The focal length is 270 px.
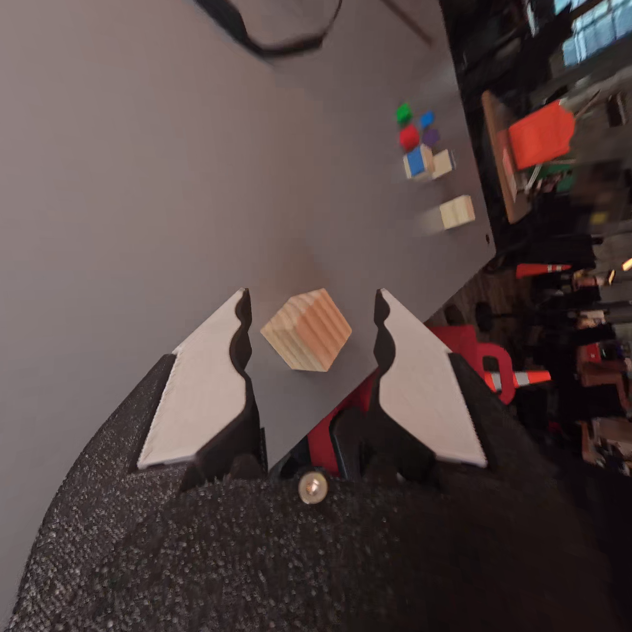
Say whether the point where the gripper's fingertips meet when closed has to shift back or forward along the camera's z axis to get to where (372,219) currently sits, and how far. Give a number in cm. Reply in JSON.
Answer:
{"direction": "forward", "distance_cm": 24.0}

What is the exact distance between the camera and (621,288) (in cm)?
425.8

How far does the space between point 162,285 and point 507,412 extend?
8.15 inches

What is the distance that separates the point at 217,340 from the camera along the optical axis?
3.74 inches

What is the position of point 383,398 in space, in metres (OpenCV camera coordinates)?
(0.019, 0.023, 0.075)

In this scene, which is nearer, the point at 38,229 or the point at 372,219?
the point at 38,229

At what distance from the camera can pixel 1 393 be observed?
13.4 cm

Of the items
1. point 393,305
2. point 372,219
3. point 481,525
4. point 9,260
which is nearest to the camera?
point 481,525

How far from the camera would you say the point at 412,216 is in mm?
487

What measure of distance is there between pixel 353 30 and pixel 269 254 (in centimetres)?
43.1

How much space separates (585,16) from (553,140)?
305.0 cm

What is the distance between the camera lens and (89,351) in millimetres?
159

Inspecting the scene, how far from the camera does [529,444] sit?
6.3 centimetres

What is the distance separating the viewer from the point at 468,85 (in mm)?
2689

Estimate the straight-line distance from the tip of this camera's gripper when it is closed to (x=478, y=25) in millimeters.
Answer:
4648

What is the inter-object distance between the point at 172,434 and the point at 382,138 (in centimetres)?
52.0

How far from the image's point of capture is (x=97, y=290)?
16.5 centimetres

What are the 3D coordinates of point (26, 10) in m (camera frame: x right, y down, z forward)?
(-0.172, -0.181, 0.157)

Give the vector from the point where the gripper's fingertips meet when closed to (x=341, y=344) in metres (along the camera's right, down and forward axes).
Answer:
(0.023, 0.040, 0.085)

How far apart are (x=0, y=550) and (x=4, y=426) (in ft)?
0.190

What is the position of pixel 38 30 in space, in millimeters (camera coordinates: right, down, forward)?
(-167, -172, 160)

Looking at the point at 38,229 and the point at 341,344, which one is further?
the point at 341,344

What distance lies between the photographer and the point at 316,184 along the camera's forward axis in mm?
318

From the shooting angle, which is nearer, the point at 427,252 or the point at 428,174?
the point at 427,252

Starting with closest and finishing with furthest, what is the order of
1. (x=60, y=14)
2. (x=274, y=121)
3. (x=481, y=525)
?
(x=481, y=525) < (x=60, y=14) < (x=274, y=121)

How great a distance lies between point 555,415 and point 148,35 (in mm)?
3210

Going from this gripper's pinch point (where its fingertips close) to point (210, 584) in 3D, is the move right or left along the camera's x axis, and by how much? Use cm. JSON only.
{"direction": "left", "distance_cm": 1.6}
